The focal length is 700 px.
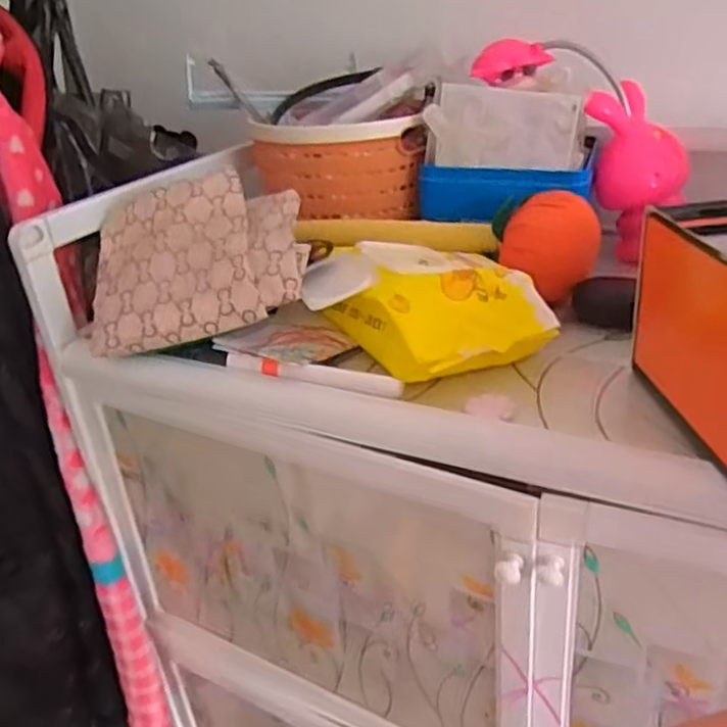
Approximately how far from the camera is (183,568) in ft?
1.940

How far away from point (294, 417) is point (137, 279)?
15.0cm

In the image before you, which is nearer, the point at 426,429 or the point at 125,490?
the point at 426,429

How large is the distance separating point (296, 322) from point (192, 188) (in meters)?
0.121

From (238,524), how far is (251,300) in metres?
0.169

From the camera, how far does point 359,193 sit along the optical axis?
59.9 cm

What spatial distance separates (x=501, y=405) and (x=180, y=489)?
10.51 inches

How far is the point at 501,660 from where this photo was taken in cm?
42.3

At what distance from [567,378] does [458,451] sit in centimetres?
9.2

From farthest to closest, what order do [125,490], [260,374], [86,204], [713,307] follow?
[125,490]
[86,204]
[260,374]
[713,307]

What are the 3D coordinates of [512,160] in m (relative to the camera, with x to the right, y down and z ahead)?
(0.116, -0.159, 0.552)

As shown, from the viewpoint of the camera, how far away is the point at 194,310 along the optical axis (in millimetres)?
465

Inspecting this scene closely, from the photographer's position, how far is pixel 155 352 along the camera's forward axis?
1.618 feet

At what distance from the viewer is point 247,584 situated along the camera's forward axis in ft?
1.785

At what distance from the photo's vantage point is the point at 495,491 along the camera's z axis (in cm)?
38.3

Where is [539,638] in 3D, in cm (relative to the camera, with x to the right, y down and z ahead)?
(10.2, 15.9, 40.8)

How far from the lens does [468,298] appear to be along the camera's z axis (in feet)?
1.455

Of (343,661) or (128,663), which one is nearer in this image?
(343,661)

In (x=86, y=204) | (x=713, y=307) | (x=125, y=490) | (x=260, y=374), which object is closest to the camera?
(x=713, y=307)

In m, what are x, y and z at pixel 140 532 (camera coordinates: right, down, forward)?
(-0.186, 0.141, 0.587)

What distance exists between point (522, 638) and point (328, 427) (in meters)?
0.167

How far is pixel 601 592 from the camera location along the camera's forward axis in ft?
1.248

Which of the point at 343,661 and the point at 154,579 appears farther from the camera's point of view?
the point at 154,579
